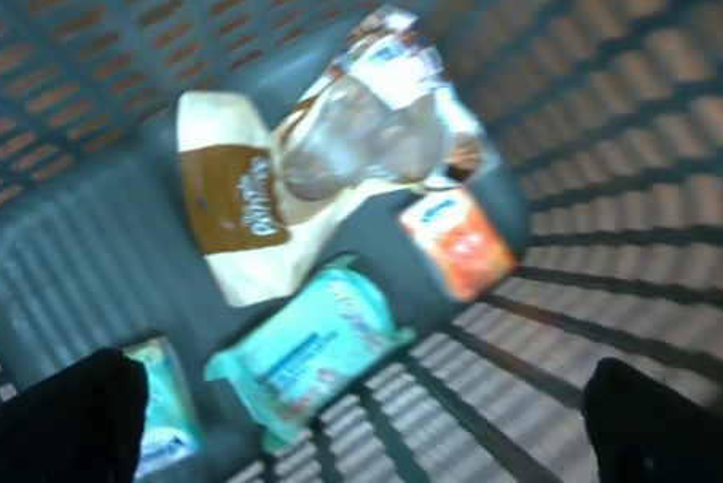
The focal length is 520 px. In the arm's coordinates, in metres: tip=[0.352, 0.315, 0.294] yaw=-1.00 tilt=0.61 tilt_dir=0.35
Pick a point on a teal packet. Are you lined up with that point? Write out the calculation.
Teal packet: at (309, 348)
Going straight down, the gripper lands at: (301, 300)
Gap right in the image: about 0.007 m
Gap up in the image: about -0.030 m
Image right, in the arm's axes = (cos(yaw), sin(yaw)) = (cos(-1.00), sin(-1.00)) = (0.540, -0.841)
Image up, in the arm's axes = (-sin(yaw), cos(yaw)) = (0.841, 0.540)
Move = gap right * image right + gap up * image up = 0.007 * (0.540, -0.841) + (-0.030) * (0.841, 0.540) = (-0.021, -0.022) m
New position = tip + move = (0.352, 0.315) + (-0.021, -0.022) = (0.331, 0.293) m
Distance to move = sqrt((-0.021)^2 + (-0.022)^2) = 0.030 m
Lined up (within 0.02 m)? 0.030 >= 0.02, so no
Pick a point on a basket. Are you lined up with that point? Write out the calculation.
Basket: at (10, 69)
Going straight down, the gripper lands at: (301, 300)
Gap right in the image: about -0.139 m
Gap up in the image: about 0.109 m
Image right, in the arm's axes = (cos(yaw), sin(yaw)) = (cos(-1.00), sin(-1.00)) = (0.540, -0.841)
Image up, in the arm's axes = (-sin(yaw), cos(yaw)) = (0.841, 0.540)
Move = gap right * image right + gap up * image up = -0.139 * (0.540, -0.841) + 0.109 * (0.841, 0.540) = (0.017, 0.176) m
New position = tip + move = (0.352, 0.315) + (0.017, 0.176) = (0.369, 0.491) m
Distance to move = sqrt(0.017^2 + 0.176^2) = 0.177 m
Lined up (within 0.02 m)? 0.177 >= 0.02, so no
